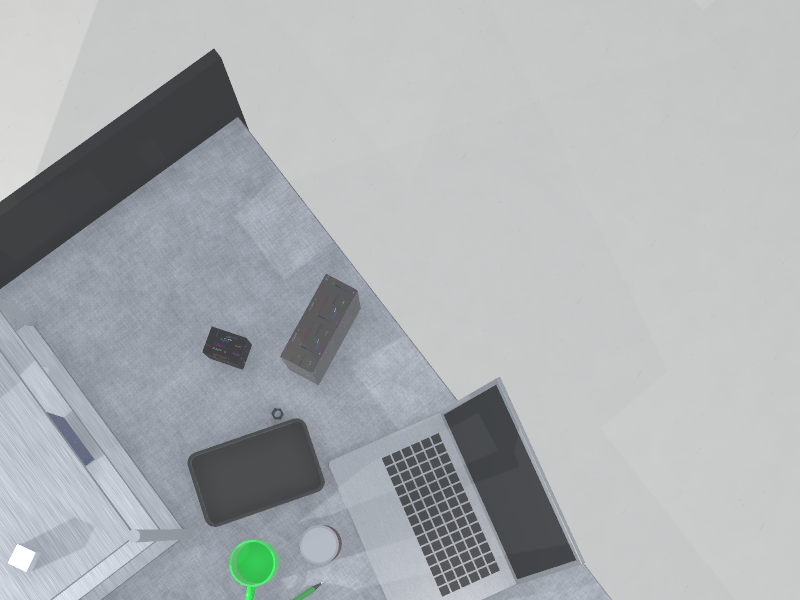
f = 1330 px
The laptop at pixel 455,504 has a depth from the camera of 2.35 m.
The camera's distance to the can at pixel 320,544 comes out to 2.23 m.
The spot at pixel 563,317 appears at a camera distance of 3.04 m.
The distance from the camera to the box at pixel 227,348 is 2.32 m.
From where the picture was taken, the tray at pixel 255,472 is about 2.37 m away.
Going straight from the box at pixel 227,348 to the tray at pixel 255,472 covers 0.23 m.
